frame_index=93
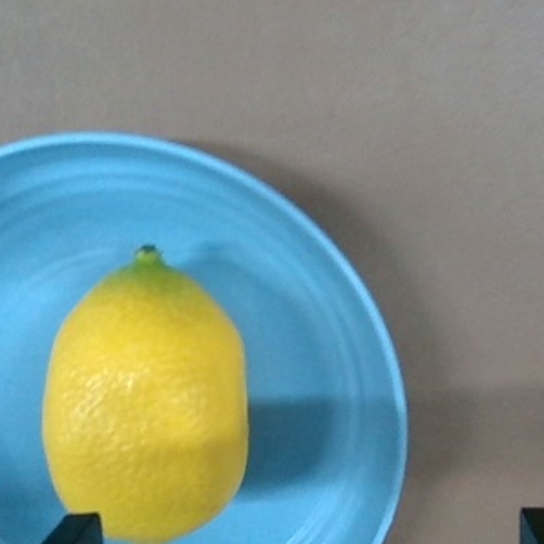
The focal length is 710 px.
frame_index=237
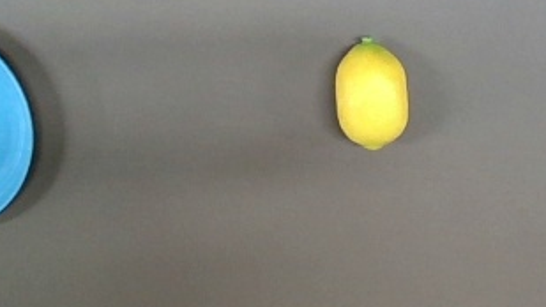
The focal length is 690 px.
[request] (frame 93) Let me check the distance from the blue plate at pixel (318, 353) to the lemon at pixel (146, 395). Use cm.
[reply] 6.4 cm or so.
